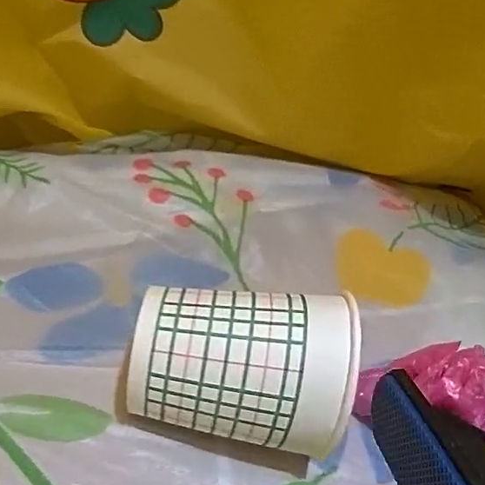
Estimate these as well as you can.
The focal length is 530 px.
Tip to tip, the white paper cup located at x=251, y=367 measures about 7.7 centimeters.
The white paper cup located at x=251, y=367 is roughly 5.3 centimeters across.
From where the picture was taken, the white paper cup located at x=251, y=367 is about 17.1 centimeters away.
